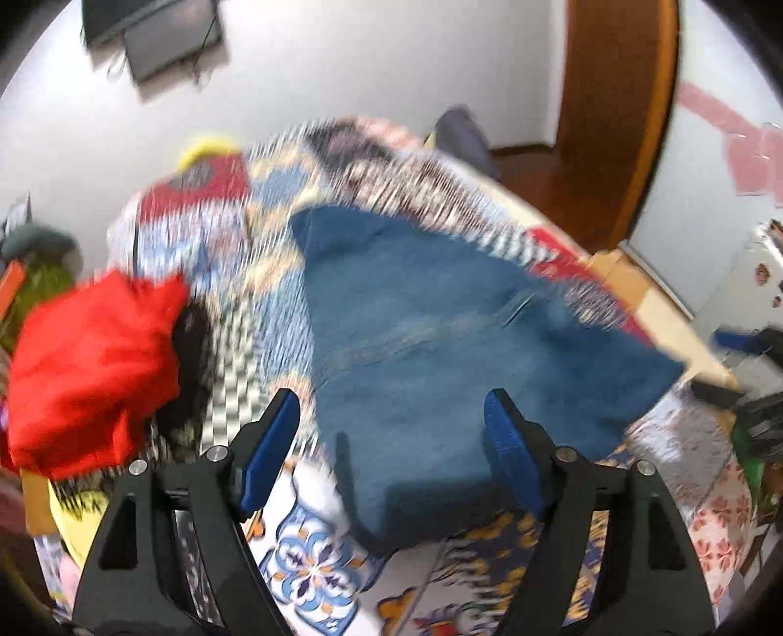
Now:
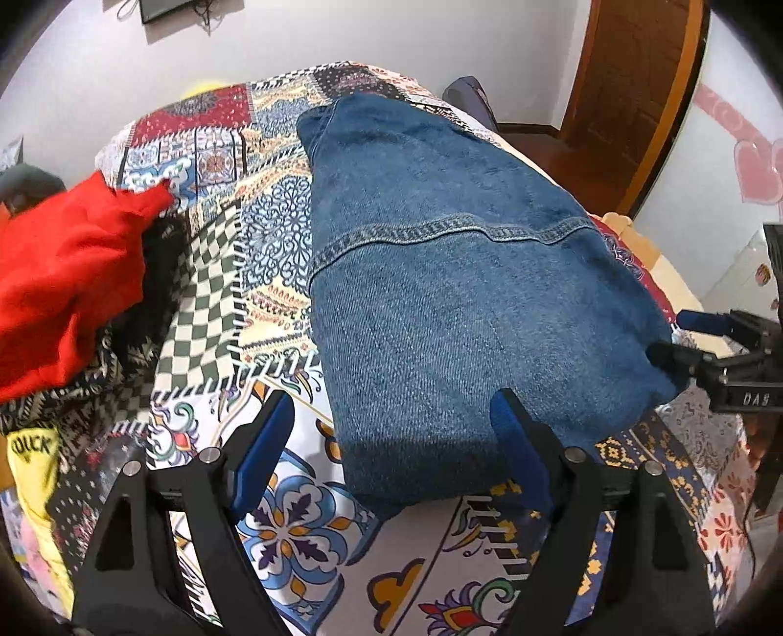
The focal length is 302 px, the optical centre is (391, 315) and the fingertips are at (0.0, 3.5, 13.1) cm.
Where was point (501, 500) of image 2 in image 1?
[476, 544]
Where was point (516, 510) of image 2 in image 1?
[488, 550]
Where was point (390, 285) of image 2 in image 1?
[367, 397]
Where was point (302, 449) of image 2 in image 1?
[325, 511]
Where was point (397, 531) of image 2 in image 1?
[396, 567]
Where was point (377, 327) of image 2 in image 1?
[362, 429]
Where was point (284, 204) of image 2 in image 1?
[289, 302]
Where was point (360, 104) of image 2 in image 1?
[332, 213]
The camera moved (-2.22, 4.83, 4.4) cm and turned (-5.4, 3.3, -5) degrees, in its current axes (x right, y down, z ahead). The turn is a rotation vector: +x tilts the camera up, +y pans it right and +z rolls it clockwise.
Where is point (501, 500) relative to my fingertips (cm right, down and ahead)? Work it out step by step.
Match in image 1: (476, 544)
Lens distortion: noticeable, but triangulation still works here
Corrected for the turn = (476, 544) rotated by (5.4, -3.3, 5) degrees = (435, 505)
Parallax in x = 435 - 501 = -66 px
Pixels from centre = 435 - 391 = 44 px
Depth = (focal length * move right - pixels from centre * move ahead) / parallax = (302 * (-2.22) - 44 * 4.4) / (-66) = (-670.44 - 193.6) / (-66) = -864.04 / (-66) = 13.1 cm
Right of the camera ~ 5.9 cm
Down from the camera ~ 9.9 cm
From the fingertips = (right, down, depth) - fingertips = (5.9, 9.9, 13.1) - (0.0, 3.5, 13.1) = (5.9, 6.4, 0.0) cm
Would the fingertips close on that exact spot? no
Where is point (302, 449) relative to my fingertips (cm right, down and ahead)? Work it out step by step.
Match in image 1: (325, 511)
Lens distortion: too large to triangulate
Depth by eye ~ 15.2 cm
Right of the camera ~ -5.0 cm
Down from the camera ~ 7.5 cm
From the fingertips = (right, down, depth) - fingertips = (-5.0, 7.5, 15.2) - (0.0, 3.5, 13.1) = (-5.0, 4.0, 2.1) cm
Would the fingertips close on that exact spot? no
